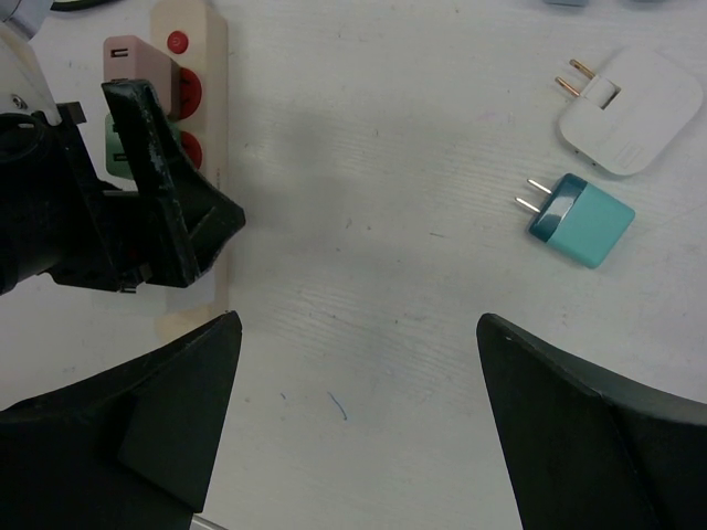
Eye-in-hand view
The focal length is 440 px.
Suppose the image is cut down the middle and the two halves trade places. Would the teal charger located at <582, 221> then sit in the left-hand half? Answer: yes
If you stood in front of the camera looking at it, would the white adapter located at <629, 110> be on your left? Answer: yes
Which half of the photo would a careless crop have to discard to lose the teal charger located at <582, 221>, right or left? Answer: right
